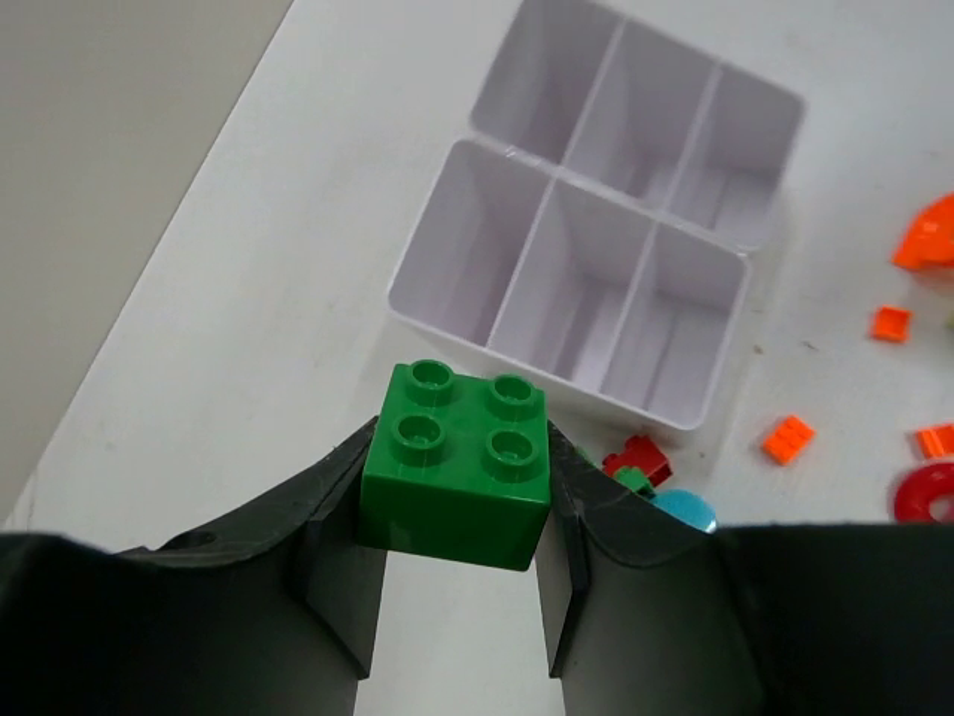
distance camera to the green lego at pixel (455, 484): 10.1cm
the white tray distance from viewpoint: 32.1cm
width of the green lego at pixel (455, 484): 3.2cm
